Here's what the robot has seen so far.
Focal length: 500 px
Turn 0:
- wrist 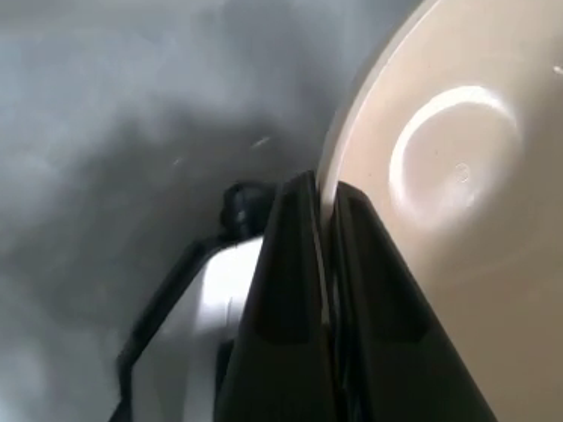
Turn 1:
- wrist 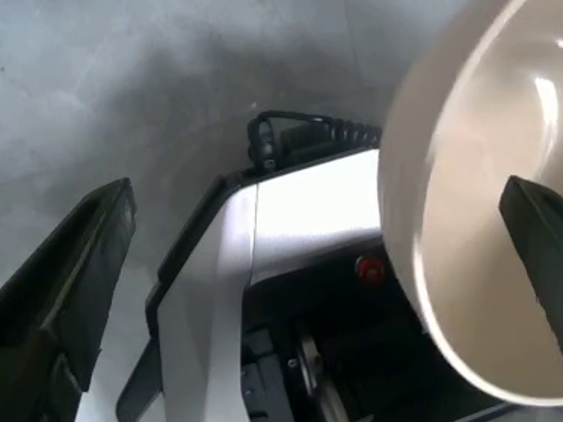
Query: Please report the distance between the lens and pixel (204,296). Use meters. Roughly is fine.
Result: Maybe 0.47 m.
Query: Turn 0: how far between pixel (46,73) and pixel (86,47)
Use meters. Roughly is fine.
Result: It comes to 0.06 m.
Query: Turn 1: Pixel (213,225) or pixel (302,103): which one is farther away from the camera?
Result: Probably pixel (302,103).
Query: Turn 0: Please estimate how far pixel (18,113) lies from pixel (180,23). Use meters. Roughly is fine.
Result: My estimate is 0.23 m.
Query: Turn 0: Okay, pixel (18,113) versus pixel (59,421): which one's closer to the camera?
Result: Closer: pixel (18,113)
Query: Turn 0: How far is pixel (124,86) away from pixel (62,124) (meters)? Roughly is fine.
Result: About 0.09 m, straight-line.
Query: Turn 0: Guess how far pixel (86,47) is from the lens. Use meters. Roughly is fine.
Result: It's roughly 0.62 m from the lens.
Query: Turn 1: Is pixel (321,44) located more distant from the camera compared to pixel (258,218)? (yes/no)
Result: yes
